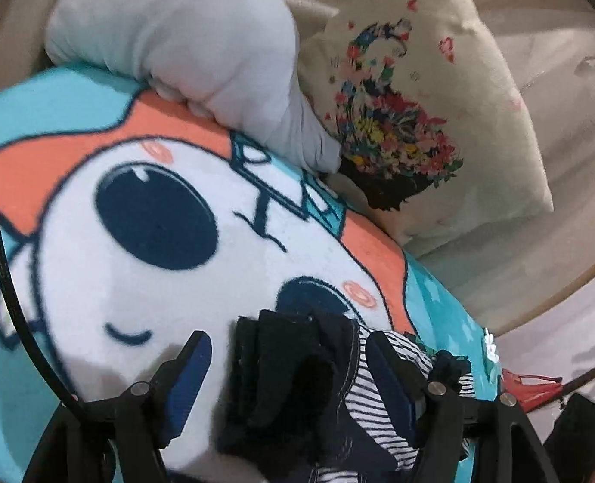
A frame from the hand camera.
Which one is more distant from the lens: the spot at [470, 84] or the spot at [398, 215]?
The spot at [398, 215].

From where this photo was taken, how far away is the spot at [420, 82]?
19.9 centimeters.

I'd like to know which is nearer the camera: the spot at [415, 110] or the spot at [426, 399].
The spot at [426, 399].

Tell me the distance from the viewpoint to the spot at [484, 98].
18.3 centimeters.

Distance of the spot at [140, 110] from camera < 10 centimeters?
No.

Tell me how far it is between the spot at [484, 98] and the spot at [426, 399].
26.8 centimeters.

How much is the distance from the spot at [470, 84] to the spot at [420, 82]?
5.2 centimeters.

